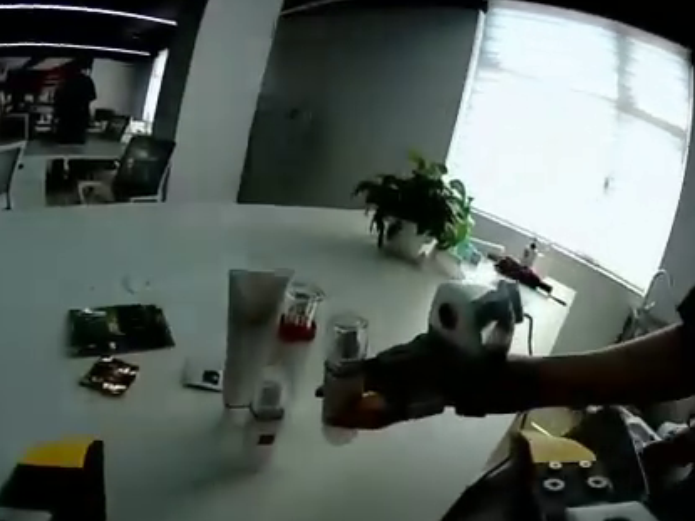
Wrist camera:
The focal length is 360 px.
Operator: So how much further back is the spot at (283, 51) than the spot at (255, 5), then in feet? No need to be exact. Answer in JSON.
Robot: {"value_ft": 4}
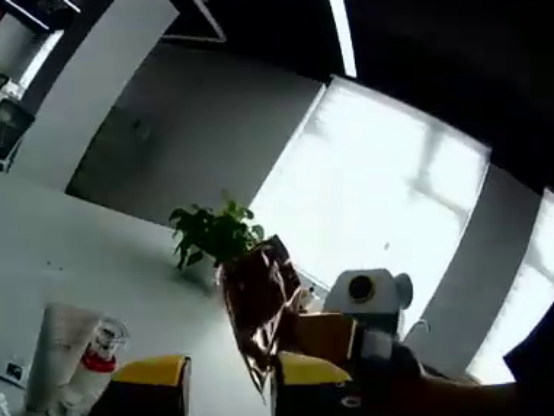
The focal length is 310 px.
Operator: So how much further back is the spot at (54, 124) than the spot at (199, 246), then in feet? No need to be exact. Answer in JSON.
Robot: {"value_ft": 4}
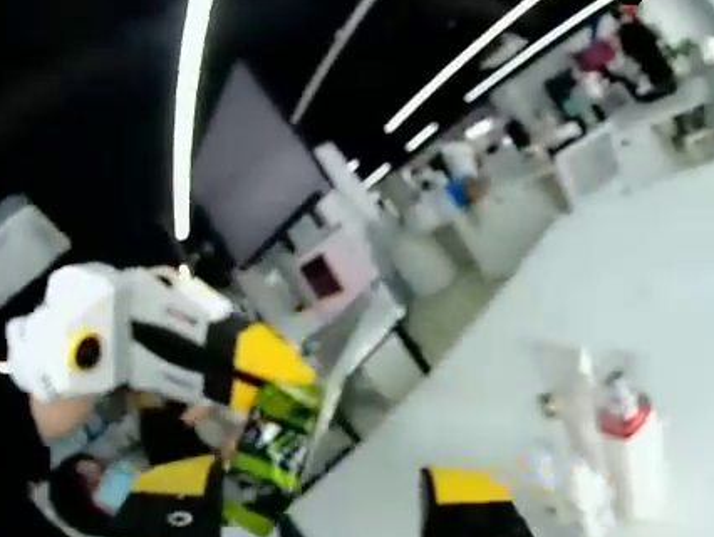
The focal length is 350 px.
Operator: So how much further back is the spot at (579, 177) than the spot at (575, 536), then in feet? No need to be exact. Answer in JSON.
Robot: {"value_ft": 4}
